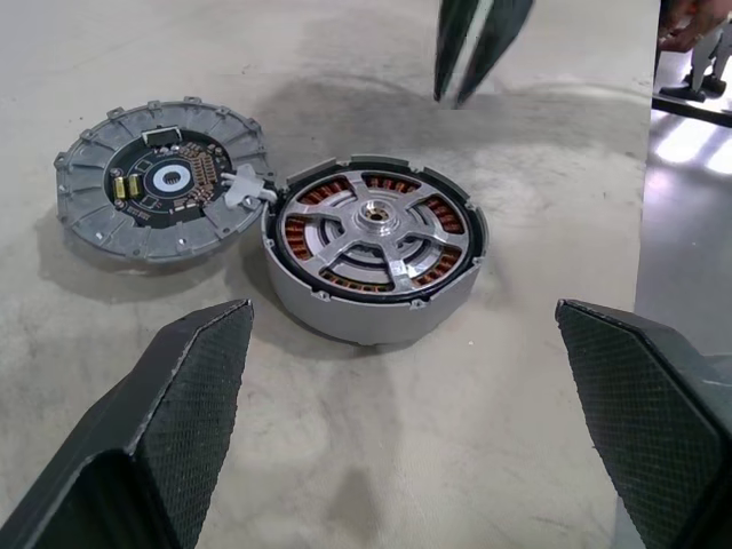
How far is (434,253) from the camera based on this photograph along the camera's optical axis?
7.35 inches

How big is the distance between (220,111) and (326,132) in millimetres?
85

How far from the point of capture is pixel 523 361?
0.188 meters

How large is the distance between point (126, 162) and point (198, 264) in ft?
0.185

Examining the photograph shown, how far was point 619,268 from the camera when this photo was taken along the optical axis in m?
0.230

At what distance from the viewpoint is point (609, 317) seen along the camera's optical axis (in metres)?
0.085

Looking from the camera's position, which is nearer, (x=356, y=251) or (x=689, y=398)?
(x=689, y=398)

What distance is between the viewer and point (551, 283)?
0.219 meters

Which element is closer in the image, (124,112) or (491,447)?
(491,447)

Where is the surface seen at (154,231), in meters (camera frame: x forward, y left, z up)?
(0.184, 0.086, 0.018)

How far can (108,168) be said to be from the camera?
7.80 inches

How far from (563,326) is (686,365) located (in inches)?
1.37

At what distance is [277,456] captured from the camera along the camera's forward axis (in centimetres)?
15.6

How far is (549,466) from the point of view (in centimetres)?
16.0

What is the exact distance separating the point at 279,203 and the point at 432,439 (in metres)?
0.114

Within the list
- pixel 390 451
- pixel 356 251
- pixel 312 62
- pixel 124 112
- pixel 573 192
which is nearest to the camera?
pixel 390 451

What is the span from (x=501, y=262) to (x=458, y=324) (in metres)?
0.047

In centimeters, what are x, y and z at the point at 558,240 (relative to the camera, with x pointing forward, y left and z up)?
(23.9, -10.3, 1.9)

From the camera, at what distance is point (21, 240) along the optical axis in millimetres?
213

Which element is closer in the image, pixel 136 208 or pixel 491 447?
pixel 491 447

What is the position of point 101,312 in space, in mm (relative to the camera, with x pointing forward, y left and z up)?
(190, 112, -15)

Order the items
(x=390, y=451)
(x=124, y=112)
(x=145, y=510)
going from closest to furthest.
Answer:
(x=145, y=510) < (x=390, y=451) < (x=124, y=112)

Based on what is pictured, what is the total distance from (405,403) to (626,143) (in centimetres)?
25.8
